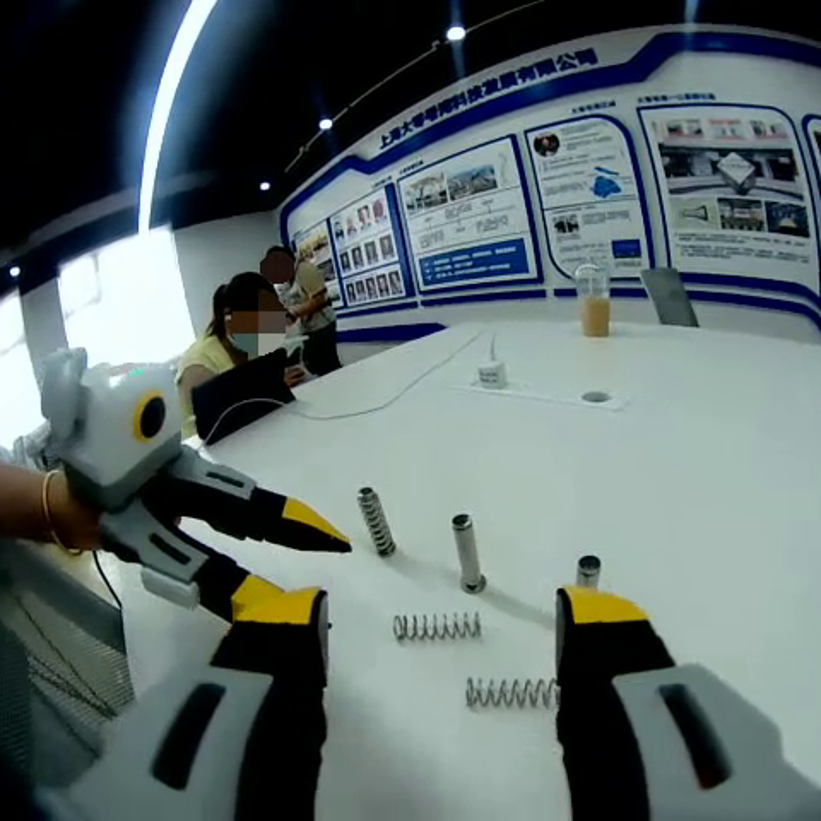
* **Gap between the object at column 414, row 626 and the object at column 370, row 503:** 6.8 centimeters
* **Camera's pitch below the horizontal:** 20 deg
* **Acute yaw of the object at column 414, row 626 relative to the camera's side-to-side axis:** 8 deg
